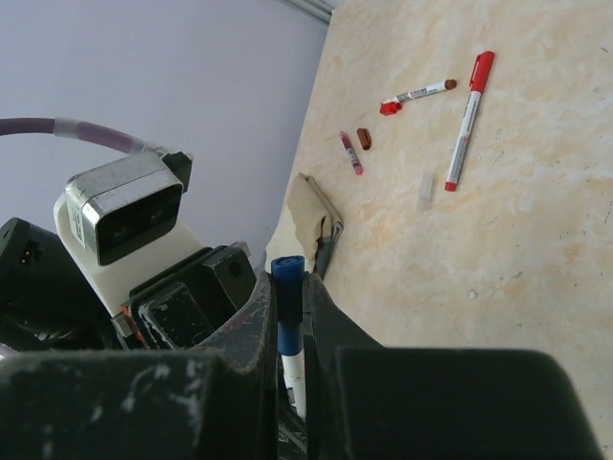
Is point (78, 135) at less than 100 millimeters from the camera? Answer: no
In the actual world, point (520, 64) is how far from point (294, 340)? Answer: My estimate is 334 millimeters.
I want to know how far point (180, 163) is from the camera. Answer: 178 millimeters.
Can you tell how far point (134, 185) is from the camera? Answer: 154 millimeters or so.
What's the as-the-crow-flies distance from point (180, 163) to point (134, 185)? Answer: Best guess: 30 millimeters.
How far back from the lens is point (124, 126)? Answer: It's roughly 710 millimeters from the lens.
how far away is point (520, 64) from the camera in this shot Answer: Estimated at 334 millimeters.
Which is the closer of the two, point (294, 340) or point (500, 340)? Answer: Point (294, 340) is closer to the camera.
